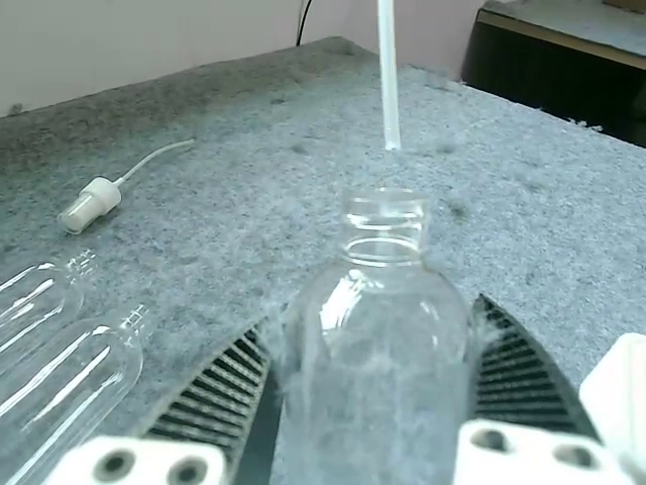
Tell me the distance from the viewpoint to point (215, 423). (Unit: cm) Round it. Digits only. 9
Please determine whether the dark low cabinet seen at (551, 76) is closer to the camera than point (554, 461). No
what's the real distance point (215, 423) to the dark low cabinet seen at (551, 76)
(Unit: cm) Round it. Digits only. 127
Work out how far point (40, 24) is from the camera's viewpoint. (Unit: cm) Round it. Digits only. 40
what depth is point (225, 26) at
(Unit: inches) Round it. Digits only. 22
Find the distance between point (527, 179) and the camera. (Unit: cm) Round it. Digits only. 43
